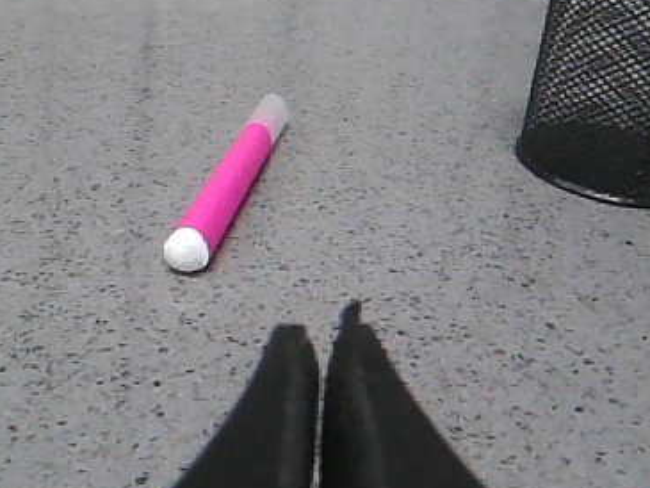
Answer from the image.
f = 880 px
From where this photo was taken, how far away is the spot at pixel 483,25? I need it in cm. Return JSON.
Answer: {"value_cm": 57.5}
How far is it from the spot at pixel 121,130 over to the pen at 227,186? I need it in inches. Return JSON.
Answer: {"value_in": 3.4}
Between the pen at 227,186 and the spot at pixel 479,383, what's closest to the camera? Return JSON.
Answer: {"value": "spot at pixel 479,383"}
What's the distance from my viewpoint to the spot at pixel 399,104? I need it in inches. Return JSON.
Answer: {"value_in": 17.3}
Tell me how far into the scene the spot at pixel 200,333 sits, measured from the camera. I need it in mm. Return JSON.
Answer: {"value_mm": 263}
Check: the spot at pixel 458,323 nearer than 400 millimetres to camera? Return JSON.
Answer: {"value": true}
